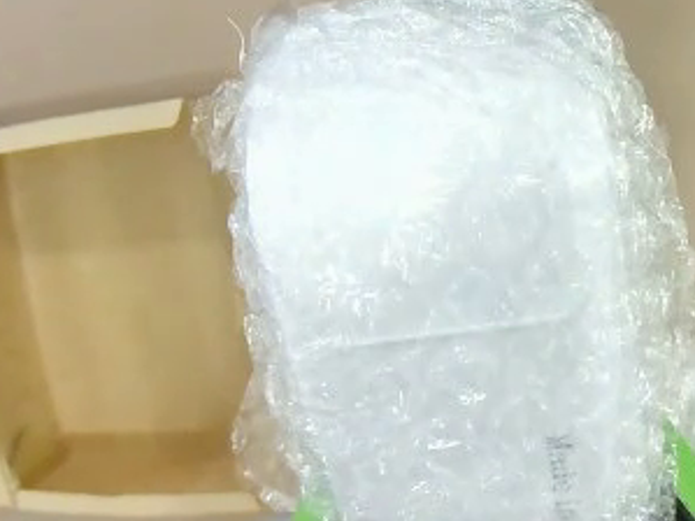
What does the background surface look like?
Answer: A plain, dull beige-brown surface
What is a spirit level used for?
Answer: Checking whether a surface is level or upright
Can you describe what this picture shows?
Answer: A pale object wrapped in clear bubble wrap is in the foreground, with an open, empty-looking brown cardboard box to its left and bits of bright green at the bottom edge.
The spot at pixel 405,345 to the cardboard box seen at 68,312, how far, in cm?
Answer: 52.1cm
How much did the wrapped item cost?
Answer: The photo can't tell us that.
